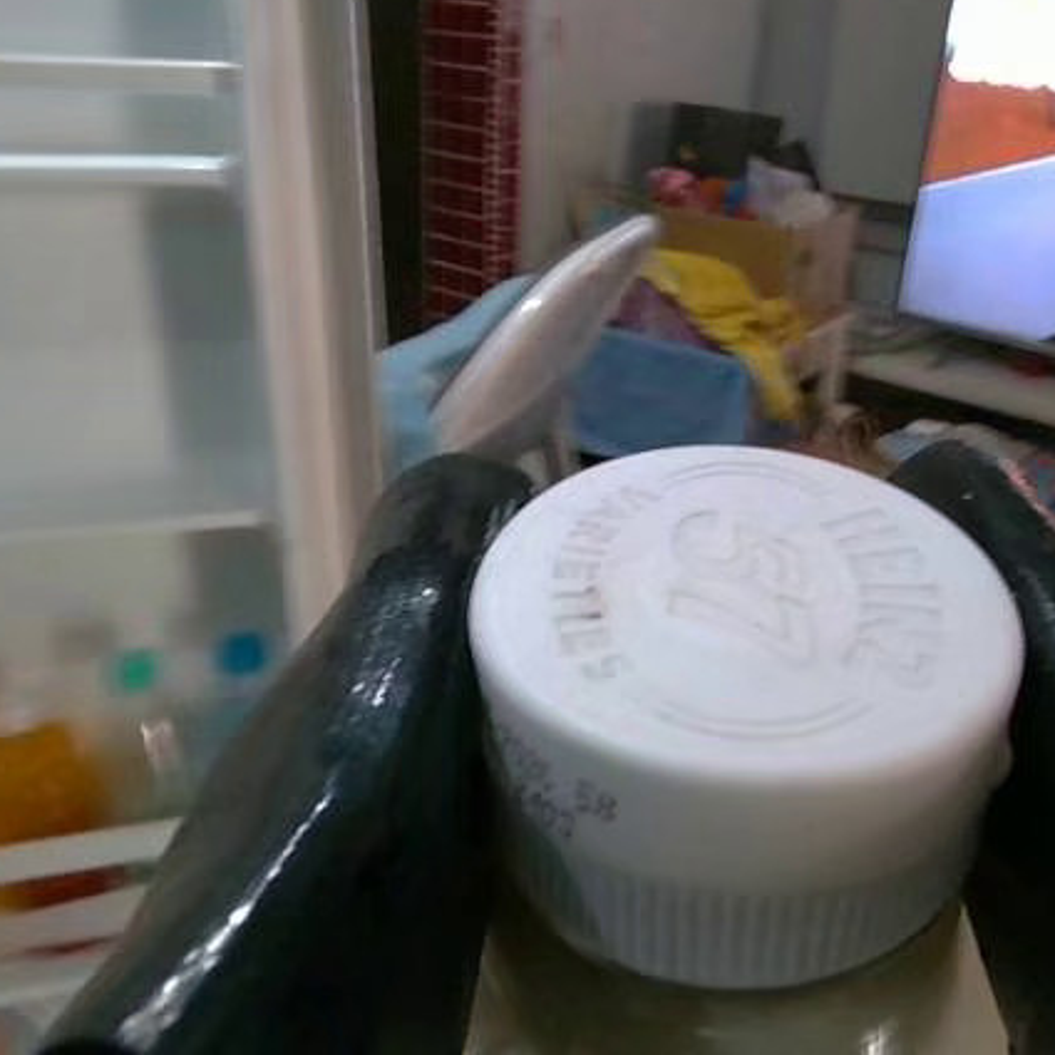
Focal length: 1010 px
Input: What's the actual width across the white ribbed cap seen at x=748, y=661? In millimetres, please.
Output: The white ribbed cap seen at x=748, y=661: about 32 millimetres.
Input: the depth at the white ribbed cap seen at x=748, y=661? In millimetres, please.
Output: About 62 millimetres.
